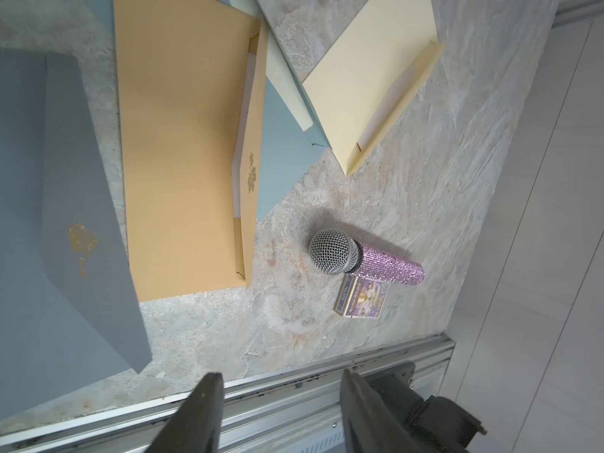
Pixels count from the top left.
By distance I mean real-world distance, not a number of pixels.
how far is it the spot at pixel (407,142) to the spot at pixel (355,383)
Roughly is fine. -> 35 cm
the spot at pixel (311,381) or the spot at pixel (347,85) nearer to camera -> The spot at pixel (347,85)
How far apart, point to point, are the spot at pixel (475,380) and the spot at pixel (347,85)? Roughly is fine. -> 72 cm
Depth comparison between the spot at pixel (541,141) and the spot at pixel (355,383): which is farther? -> The spot at pixel (541,141)
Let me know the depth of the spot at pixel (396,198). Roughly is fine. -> 38 cm
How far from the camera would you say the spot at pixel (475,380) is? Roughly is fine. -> 65 cm
